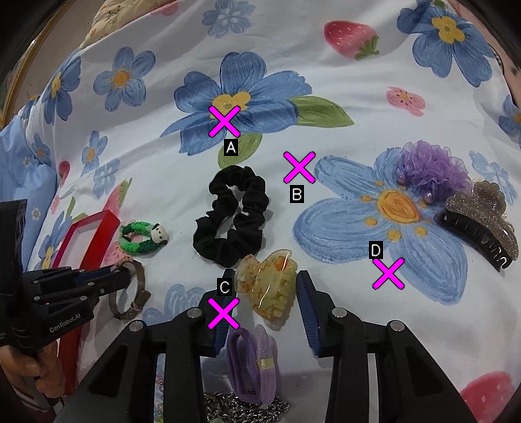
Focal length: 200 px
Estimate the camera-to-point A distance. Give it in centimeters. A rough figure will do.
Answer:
27
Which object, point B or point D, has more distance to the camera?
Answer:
point B
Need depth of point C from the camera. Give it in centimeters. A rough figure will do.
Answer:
8
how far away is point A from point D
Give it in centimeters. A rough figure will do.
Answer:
28
